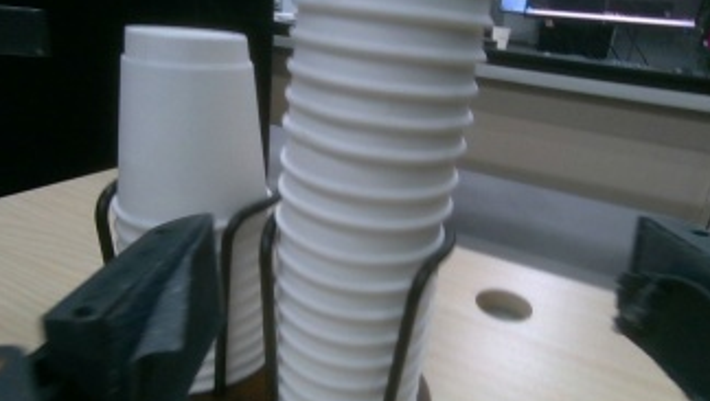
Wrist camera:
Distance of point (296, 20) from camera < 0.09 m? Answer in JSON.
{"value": false}

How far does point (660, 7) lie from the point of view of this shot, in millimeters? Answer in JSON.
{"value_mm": 1624}

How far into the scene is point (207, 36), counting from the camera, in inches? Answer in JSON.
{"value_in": 9.5}

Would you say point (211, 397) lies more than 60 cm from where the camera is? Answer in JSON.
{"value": false}

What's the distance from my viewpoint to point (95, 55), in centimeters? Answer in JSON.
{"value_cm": 139.0}

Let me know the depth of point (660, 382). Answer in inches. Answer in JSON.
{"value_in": 13.0}

